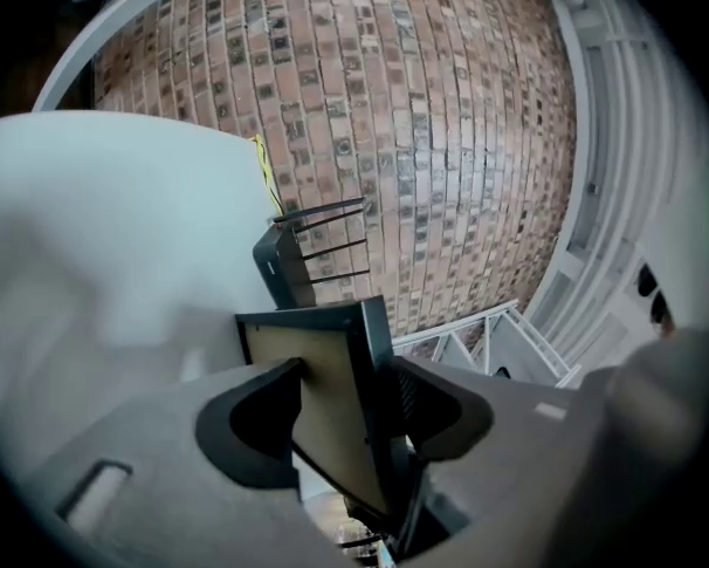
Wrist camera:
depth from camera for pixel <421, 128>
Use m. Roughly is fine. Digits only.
0.41
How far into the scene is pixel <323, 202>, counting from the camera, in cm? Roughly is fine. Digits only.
50
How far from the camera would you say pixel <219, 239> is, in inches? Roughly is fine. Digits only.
7
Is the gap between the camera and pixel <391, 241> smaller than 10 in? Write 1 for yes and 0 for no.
0
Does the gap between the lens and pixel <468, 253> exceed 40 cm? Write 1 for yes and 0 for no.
1
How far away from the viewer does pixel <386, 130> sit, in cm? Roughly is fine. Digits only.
41
